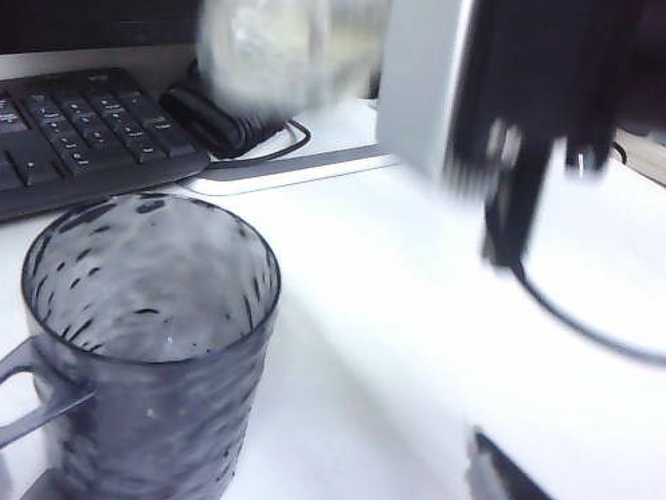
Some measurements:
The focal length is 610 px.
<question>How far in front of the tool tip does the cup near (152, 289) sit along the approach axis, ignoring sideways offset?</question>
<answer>About 12.5 cm</answer>
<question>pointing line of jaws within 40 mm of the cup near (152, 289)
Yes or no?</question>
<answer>No</answer>
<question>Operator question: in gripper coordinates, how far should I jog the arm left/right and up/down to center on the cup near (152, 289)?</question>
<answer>Left: 4.6 cm / down: 5.8 cm</answer>
